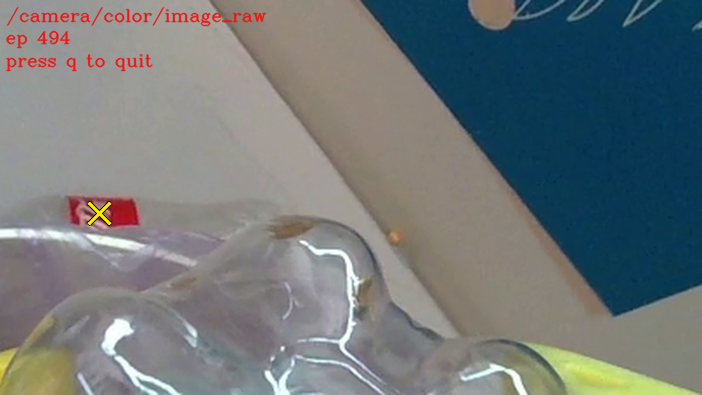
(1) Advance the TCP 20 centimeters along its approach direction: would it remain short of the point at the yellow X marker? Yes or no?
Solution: Yes
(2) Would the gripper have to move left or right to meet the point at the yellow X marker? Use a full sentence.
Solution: Relative to my fingers, the point at the yellow X marker is on my left.
